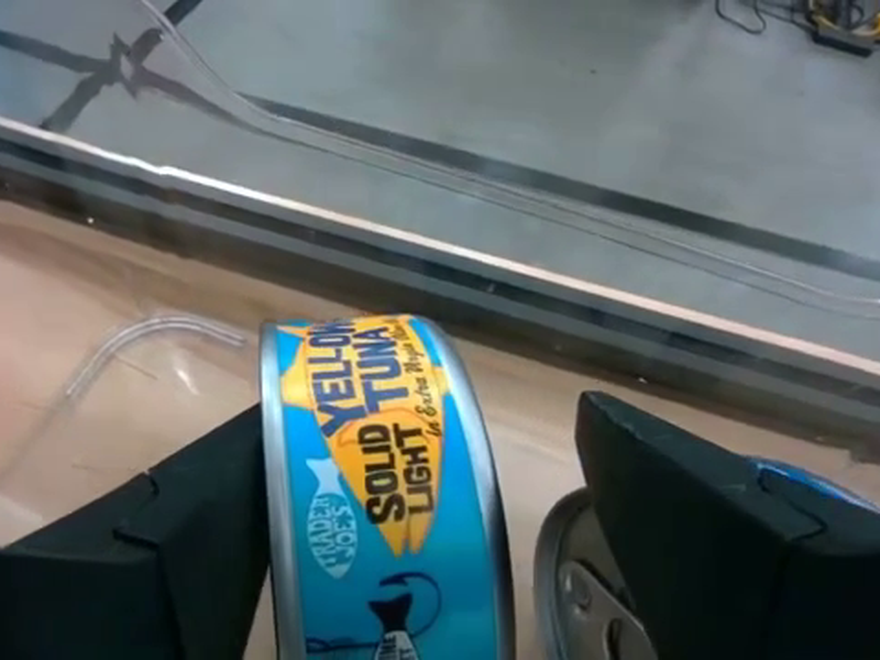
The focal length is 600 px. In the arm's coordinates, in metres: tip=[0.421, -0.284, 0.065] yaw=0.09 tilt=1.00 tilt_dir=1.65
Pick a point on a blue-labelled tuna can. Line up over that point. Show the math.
Blue-labelled tuna can: at (391, 576)
Where the gripper would land: (449, 428)
Error right in the picture ≈ -0.011 m
Error up in the picture ≈ -0.030 m
Picture right, in the arm's axes = (cos(yaw), sin(yaw)) = (cos(0.09), sin(0.09)) = (0.996, 0.090)
Picture up, in the arm's axes = (-sin(yaw), cos(yaw)) = (-0.090, 0.996)
Move = error right * picture right + error up * picture up = -0.011 * (0.996, 0.090) + (-0.030) * (-0.090, 0.996) = (-0.008, -0.031) m
Target = tip + move = (0.421, -0.284) + (-0.008, -0.031) = (0.413, -0.315) m
Distance to move = sqrt((-0.008)^2 + (-0.031)^2) = 0.032 m
Lined up already (within 0.02 m)? 0.032 >= 0.02, so no
